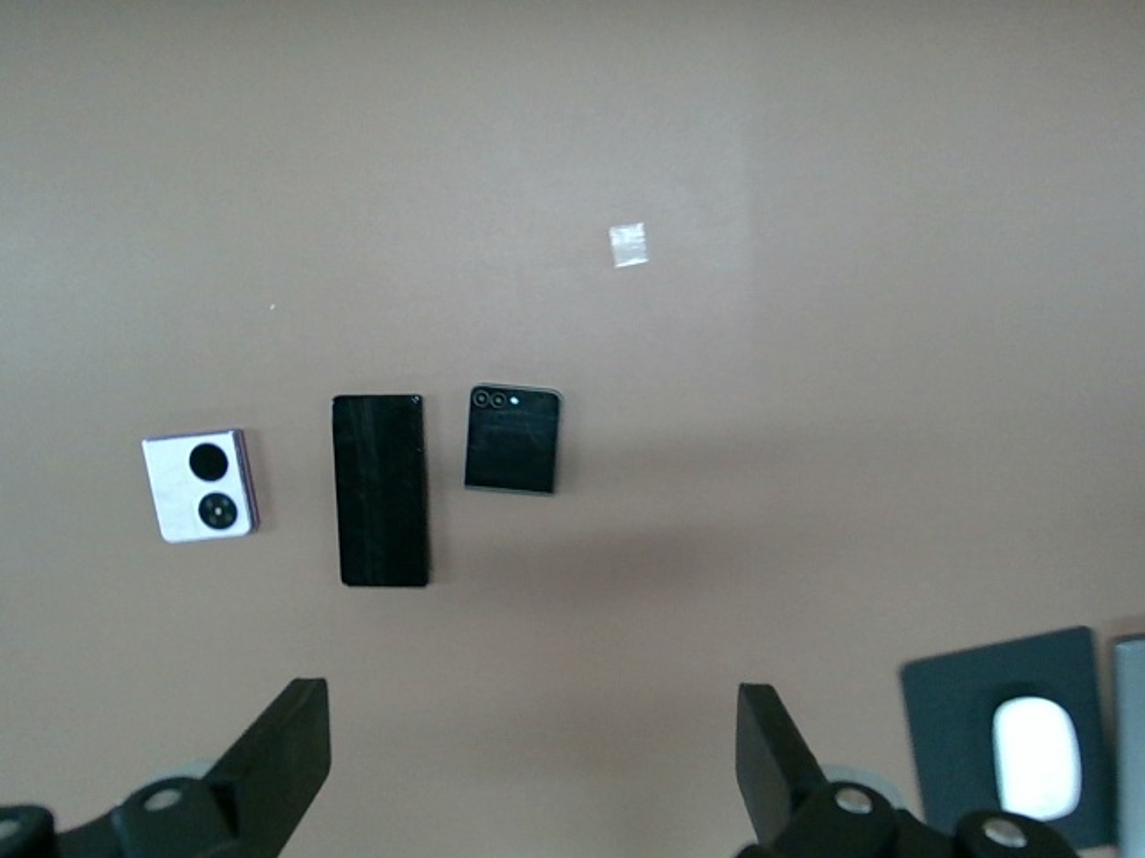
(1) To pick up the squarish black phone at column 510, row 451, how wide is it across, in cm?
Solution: About 6.9 centimeters.
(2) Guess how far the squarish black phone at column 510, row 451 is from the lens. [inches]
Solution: About 21.6 inches.
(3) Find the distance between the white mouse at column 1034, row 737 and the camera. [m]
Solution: About 0.569 meters.
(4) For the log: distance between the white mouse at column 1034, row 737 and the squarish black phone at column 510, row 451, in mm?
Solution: About 493 millimeters.
